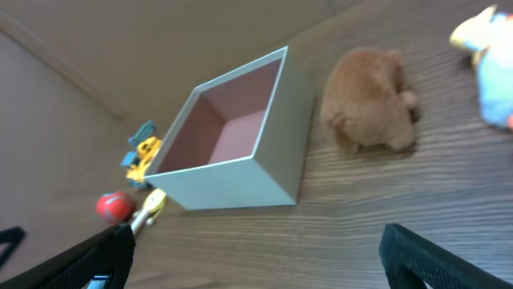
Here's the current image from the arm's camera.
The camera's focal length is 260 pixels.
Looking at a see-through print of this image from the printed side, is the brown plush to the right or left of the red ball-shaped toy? right
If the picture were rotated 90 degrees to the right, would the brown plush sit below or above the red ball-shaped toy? below
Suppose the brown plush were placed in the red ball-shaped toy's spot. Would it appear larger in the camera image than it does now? no
